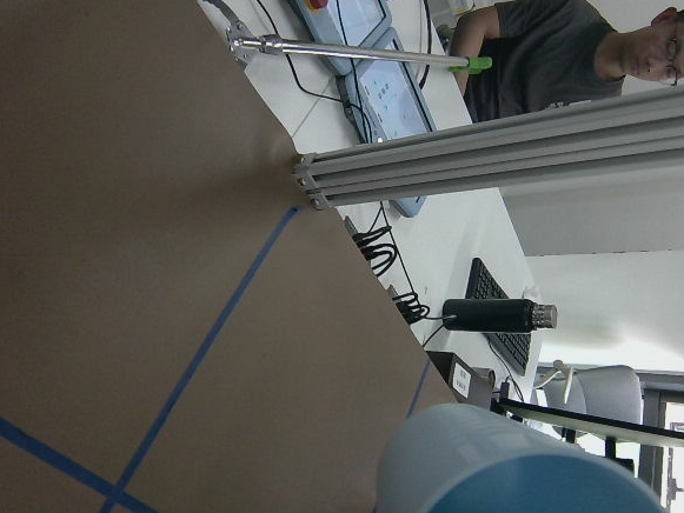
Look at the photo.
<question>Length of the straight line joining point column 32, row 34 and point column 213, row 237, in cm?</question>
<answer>approx 22.9 cm</answer>
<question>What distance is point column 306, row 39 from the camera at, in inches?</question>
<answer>Close to 32.1 in.</answer>
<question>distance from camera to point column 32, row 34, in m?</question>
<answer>Estimated at 0.404 m.</answer>
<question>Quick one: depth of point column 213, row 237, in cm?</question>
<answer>Maybe 55.3 cm.</answer>
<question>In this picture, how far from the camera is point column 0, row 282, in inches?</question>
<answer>I'd say 15.3 in.</answer>
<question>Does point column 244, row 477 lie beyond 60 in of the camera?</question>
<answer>no</answer>
